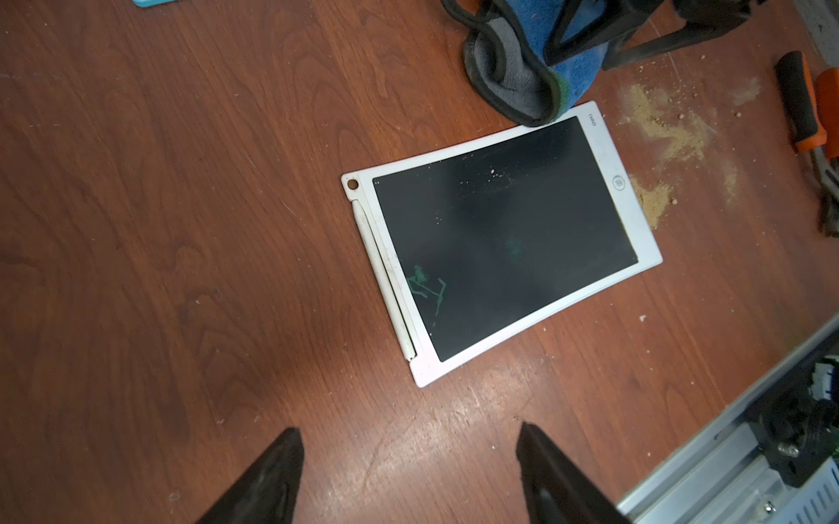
[INFO] left or right the green scribble near (427, 286): right
[INFO] the green scribble near (427, 286) observed depth: 22.5cm
